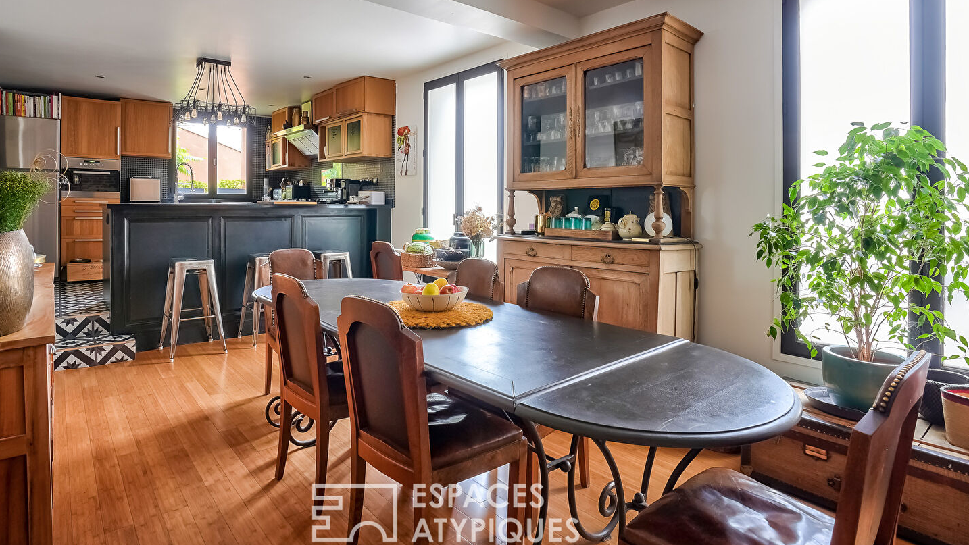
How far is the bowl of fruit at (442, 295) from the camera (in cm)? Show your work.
Opposite edges: (403, 300), (468, 290)
Real size: about 28.6 cm
Size in pixels = sqrt((468 - 403)^2 + (300 - 290)^2) = 66 px
Focal length: about 530 px
Distance from the camera = focal length * real size / size in pixels = 530 * 28.6 / 66 = 229.7 cm
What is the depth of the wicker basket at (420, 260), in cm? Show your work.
Opposite edges: (401, 261), (433, 258)
Real size: about 27.8 cm
Size in pixels = sqrt((433 - 401)^2 + (261 - 258)^2) = 32 px
Distance from the camera = focal length * real size / size in pixels = 530 * 27.8 / 32 = 460.4 cm
